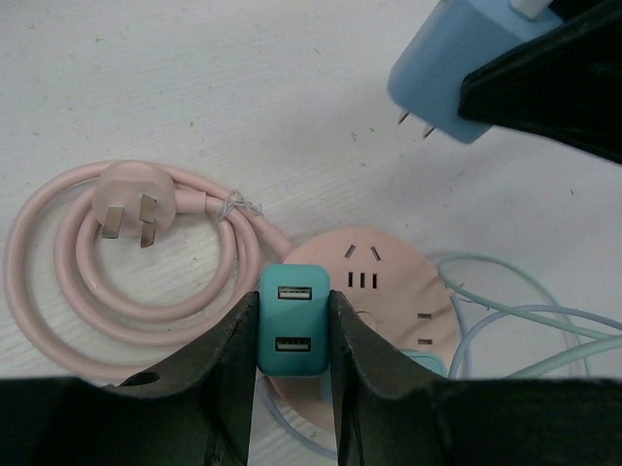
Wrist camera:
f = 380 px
**camera to the spot at pixel (130, 148) longer than camera to the spot at pixel (590, 301)?**
nope

**camera to the spot at pixel (101, 269) longer than camera to the spot at pixel (582, 276)?**
nope

**What is the distance between the camera and the spot at pixel (170, 280)? I need it in m. Number only.**
0.195

**is the spot at pixel (58, 56) further away than 0.4 m from cam**
nope

**How far is the spot at pixel (280, 202) from me, looking through this camera? I need it in m. Number only.**
0.223

